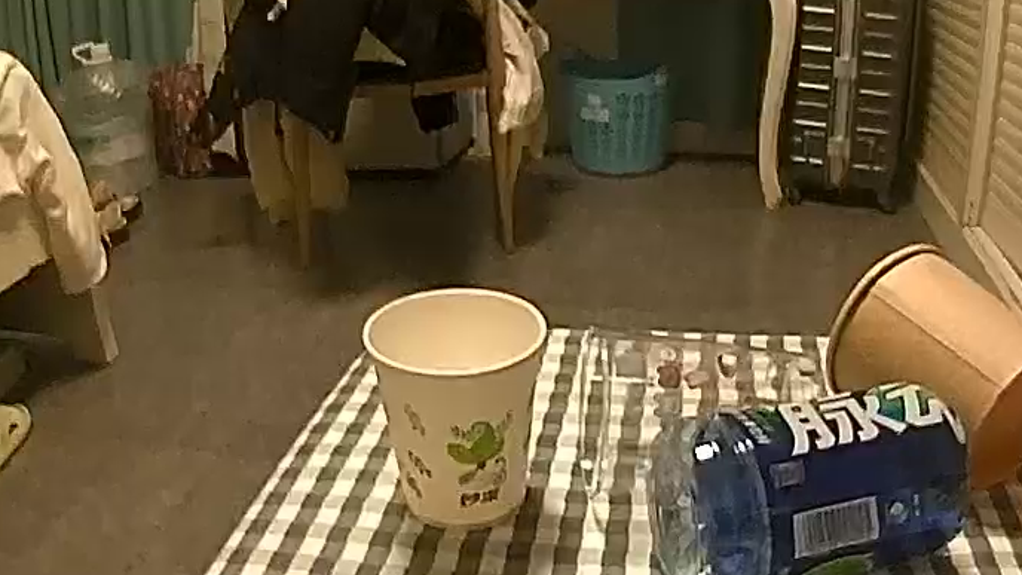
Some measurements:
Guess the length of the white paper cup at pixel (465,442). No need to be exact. 10 cm
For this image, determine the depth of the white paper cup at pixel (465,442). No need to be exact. 34 cm
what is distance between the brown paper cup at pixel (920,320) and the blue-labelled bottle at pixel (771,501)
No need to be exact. 14 cm
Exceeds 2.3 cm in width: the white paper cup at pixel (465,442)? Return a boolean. True
